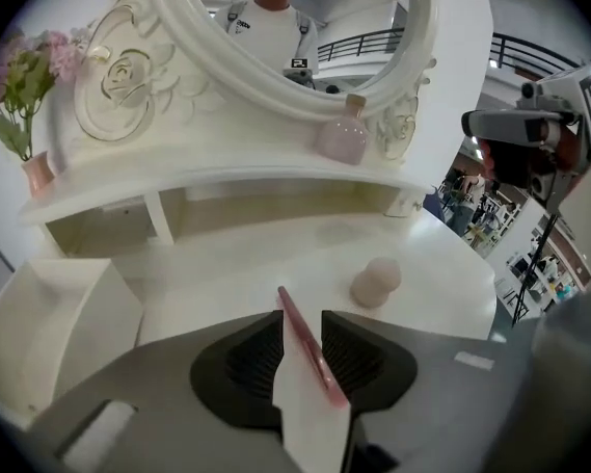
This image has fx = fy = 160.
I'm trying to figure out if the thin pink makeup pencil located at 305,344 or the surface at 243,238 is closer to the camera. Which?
the thin pink makeup pencil located at 305,344
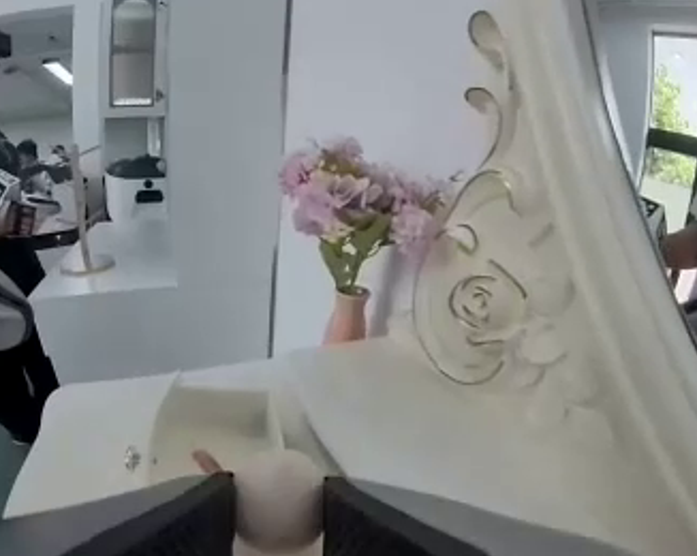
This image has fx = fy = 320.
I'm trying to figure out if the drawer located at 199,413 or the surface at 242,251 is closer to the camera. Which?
the drawer located at 199,413
